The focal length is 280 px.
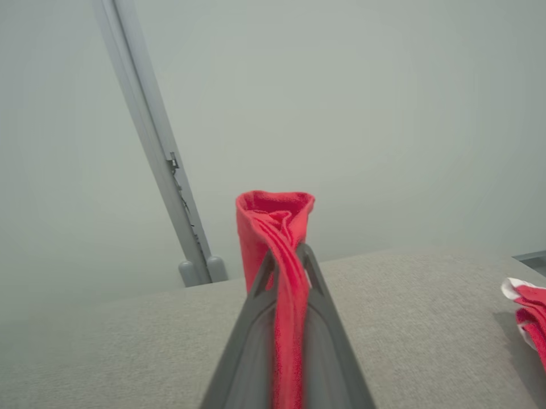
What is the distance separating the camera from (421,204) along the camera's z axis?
2.188 ft

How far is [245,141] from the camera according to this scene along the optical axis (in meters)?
0.600

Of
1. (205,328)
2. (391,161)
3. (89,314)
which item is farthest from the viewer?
(391,161)

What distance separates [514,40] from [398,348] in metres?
0.665

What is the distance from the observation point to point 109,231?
25.70 inches

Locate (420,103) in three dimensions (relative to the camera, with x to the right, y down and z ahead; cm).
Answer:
(30.5, -20.9, 58.5)

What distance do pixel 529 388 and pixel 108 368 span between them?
1.172 feet

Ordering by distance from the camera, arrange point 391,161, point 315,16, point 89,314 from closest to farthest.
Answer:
point 89,314 → point 315,16 → point 391,161

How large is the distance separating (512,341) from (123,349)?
0.368 metres

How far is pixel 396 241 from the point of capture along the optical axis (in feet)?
2.294

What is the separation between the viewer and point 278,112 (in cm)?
58.3

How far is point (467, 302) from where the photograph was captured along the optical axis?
0.887 feet

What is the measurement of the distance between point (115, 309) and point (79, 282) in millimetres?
432

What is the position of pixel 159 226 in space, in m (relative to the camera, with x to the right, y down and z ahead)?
(-0.263, 0.052, 0.656)

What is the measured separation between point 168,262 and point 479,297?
633 mm

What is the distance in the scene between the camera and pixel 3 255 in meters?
0.655

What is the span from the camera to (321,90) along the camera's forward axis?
22.50 inches

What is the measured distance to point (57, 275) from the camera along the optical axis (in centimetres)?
68.3

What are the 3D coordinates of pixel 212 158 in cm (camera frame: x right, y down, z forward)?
(-12.8, -9.7, 60.9)

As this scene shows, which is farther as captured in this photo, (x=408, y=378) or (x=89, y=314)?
(x=89, y=314)

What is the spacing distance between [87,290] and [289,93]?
678mm

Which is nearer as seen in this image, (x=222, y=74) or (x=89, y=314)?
(x=89, y=314)

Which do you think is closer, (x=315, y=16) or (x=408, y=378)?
(x=408, y=378)
